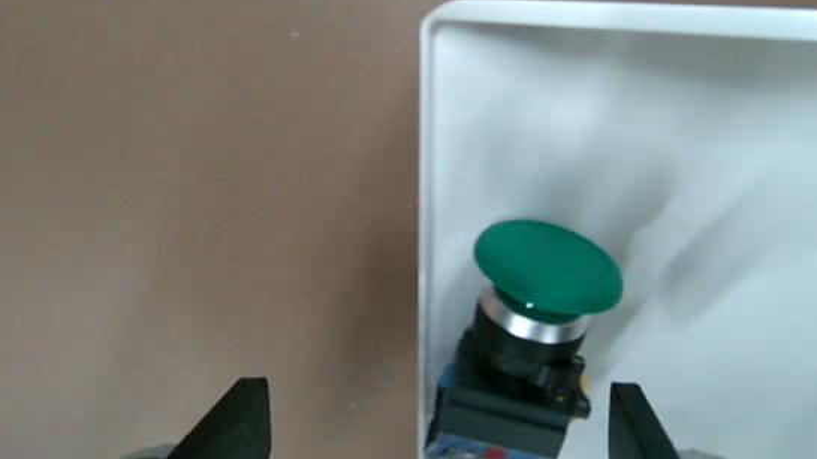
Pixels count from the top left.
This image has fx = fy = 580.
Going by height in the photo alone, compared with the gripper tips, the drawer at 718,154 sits higher.
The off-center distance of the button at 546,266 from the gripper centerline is 0.03 metres right.
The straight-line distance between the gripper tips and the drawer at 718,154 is 0.10 metres.
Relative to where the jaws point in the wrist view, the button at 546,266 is 0.04 metres up.
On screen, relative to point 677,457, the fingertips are higher.
